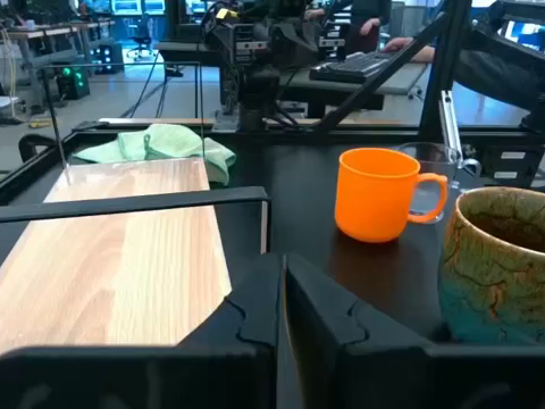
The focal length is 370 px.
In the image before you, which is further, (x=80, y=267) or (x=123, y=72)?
(x=123, y=72)

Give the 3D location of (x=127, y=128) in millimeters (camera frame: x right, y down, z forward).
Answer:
(-321, -167, 792)

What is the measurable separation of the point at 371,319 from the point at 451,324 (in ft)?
0.908

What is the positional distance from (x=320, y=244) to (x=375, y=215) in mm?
70

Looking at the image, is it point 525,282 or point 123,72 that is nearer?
point 525,282

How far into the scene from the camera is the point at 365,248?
1.420 feet

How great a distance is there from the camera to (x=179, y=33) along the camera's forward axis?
1.130 m

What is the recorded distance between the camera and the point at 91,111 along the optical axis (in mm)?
3322

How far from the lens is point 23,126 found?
332.5 centimetres

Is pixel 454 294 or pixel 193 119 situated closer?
pixel 454 294

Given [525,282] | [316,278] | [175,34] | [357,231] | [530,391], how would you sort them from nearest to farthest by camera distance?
[530,391]
[316,278]
[525,282]
[357,231]
[175,34]

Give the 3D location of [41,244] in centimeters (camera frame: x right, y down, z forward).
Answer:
(-21.7, 3.8, 32.9)

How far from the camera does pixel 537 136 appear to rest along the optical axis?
76.4 centimetres

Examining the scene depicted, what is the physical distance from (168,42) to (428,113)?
80.6cm

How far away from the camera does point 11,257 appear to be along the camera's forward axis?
30.8cm

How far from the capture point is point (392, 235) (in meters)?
0.439

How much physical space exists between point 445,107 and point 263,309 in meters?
0.751

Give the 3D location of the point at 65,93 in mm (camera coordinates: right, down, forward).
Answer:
(-2296, -1226, 3902)

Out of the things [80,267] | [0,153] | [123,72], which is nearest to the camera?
[80,267]

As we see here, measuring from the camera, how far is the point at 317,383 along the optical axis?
7.1cm

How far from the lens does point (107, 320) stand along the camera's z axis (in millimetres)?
257

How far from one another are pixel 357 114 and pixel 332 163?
15.52 inches

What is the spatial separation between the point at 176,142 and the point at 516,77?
0.713 m
